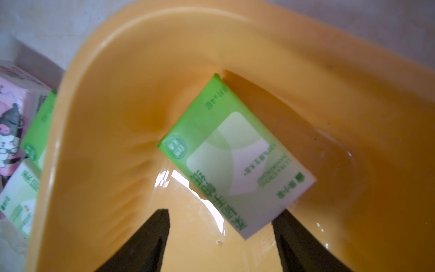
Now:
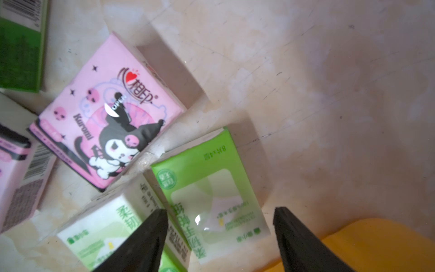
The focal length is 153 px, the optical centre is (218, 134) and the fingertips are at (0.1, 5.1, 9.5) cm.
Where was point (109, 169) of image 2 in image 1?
[2, 158]
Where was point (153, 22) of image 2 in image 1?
[17, 36]
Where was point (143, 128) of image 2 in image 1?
[5, 116]
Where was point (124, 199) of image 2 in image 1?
[24, 165]
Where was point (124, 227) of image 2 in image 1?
[31, 190]
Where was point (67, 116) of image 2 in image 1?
out of view
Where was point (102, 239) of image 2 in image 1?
[19, 203]
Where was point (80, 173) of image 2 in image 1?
out of view
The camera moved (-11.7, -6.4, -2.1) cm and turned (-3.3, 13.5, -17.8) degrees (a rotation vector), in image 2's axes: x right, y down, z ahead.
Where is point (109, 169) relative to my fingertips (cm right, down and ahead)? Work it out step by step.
Same point in image 1: (2, 158)
Lens distortion: small
With the camera's turn undone = (2, 158) rotated by (3.3, -13.5, 17.8) degrees = (-160, 47)
Shift in x = -160 - 109 = -269 px
Pixels from centre = -160 - 218 = -378 px
Depth = (focal length × move right - pixels from centre × move ahead) / shift = (153 × (-11.7) - (-378) × (-2.1)) / (-269) = (-1790.1 - 793.8) / (-269) = -2583.9 / (-269) = 9.6 cm
Right of the camera = (x - centre x) × depth / focal length = (109 - 218) × 9.6 / 153 = -6.8 cm
Down from the camera = (y - centre y) × depth / focal length = (169 - 134) × 9.6 / 153 = 2.2 cm
From the fingertips = (right, down, depth) - fingertips = (-6.8, 2.2, 9.6) - (0.1, 5.1, 9.5) = (-6.9, -2.9, 0.1) cm
Is that point where the fingertips would close? no
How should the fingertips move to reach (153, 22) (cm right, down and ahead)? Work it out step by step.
Same point in image 1: (17, 36)
Lens distortion: small
With the camera's turn undone = (17, 36) rotated by (3.3, -13.5, 17.8) degrees = (-76, -125)
Shift in x = -76 - 153 = -229 px
Pixels from centre = -76 - 218 = -294 px
Depth = (focal length × move right - pixels from centre × move ahead) / shift = (153 × (-11.7) - (-294) × (-2.1)) / (-229) = (-1790.1 - 617.4) / (-229) = -2407.5 / (-229) = 10.5 cm
Right of the camera ≈ -4.4 cm
Down from the camera ≈ -7.2 cm
From the fingertips = (right, down, depth) - fingertips = (-4.4, -7.2, 10.5) - (0.1, 5.1, 9.5) = (-4.5, -12.3, 1.0) cm
Is that point where the fingertips would close? no
